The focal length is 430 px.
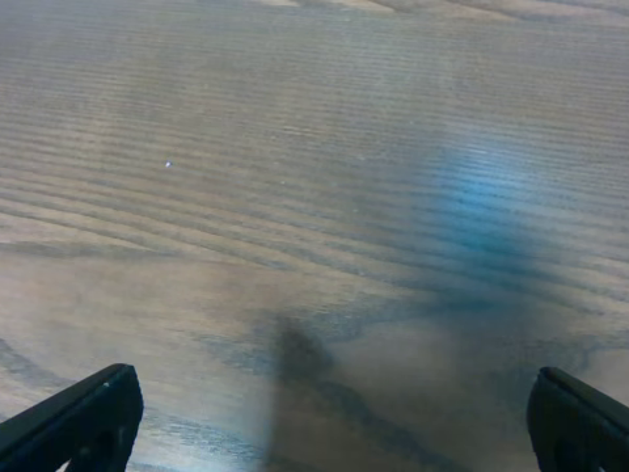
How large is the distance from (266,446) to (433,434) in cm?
6.4

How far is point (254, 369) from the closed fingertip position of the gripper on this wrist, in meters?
0.090

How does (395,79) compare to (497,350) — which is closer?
(497,350)

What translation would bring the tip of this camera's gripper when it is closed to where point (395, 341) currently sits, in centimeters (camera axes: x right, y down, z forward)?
(3.1, 1.0, 8.1)

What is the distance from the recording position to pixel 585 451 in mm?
74

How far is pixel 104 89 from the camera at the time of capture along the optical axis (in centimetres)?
25.9

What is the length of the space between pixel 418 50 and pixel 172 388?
221 mm

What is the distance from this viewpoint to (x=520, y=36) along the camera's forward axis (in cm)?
24.4

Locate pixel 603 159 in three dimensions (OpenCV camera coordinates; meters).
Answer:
(0.142, -0.038, 0.202)

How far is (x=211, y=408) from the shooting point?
173 millimetres

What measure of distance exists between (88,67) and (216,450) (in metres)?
0.238

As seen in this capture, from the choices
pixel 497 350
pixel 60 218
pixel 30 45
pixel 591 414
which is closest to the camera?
pixel 591 414

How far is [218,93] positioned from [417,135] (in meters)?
0.117

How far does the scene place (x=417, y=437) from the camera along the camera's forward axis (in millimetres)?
160

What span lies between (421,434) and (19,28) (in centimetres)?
35.1

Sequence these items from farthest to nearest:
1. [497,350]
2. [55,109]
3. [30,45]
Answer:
[30,45], [55,109], [497,350]

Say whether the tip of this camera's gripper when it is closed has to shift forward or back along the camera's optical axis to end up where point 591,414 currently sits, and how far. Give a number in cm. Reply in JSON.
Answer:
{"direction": "back", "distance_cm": 2.4}

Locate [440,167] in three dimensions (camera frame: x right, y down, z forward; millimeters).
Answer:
(63, -34, 210)

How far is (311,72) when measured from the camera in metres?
0.248

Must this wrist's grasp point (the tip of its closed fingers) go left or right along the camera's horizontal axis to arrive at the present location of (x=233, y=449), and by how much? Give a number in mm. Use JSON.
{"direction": "left", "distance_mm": 34}

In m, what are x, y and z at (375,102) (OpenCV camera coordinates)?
(0.034, -0.073, 0.233)

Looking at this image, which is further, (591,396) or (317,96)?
(317,96)

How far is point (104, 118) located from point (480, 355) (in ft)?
0.771

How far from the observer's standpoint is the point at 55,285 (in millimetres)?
205

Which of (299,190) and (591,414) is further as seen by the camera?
(299,190)

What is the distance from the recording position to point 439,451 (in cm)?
15.7

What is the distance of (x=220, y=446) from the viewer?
0.547ft
